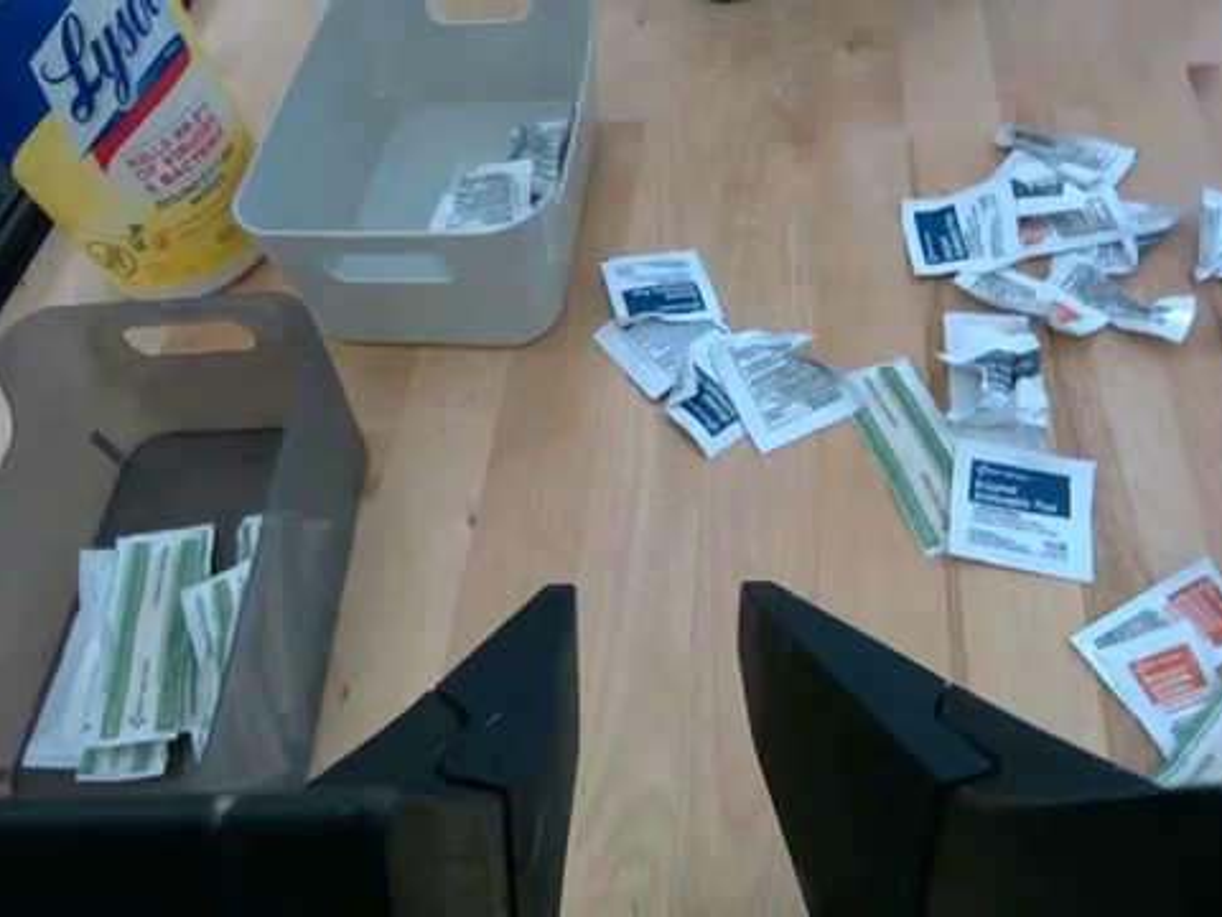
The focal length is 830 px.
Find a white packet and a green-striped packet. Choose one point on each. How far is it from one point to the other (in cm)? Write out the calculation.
White packet: at (790, 396), depth ≈ 35.1 cm
Green-striped packet: at (899, 419), depth ≈ 34.2 cm
Difference across the image ≈ 4.5 cm
Depth difference = 35.1 - 34.2 = 0.9 cm
Total distance = √(difference across the image² + depth difference²) = √(4.5² + 0.9²) = 4.6 cm
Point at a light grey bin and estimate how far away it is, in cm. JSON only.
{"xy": [411, 92], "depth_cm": 48.1}
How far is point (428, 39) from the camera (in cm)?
45.6
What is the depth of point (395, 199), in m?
0.452
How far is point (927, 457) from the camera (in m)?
0.331
